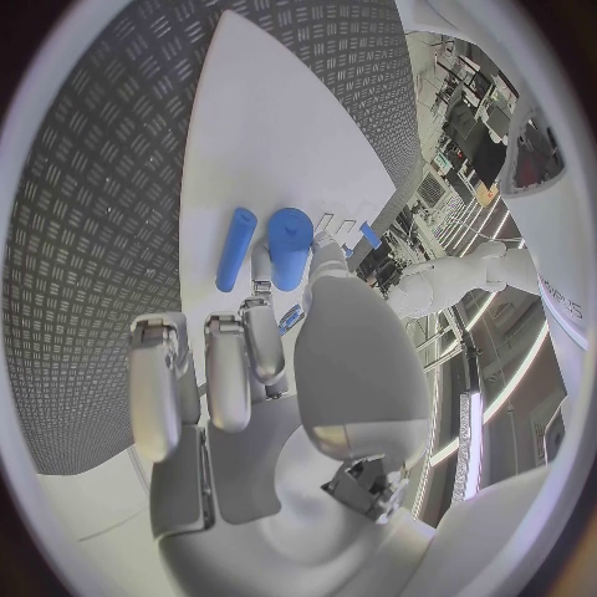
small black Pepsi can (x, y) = not in this picture
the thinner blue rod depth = 9.5 centimeters
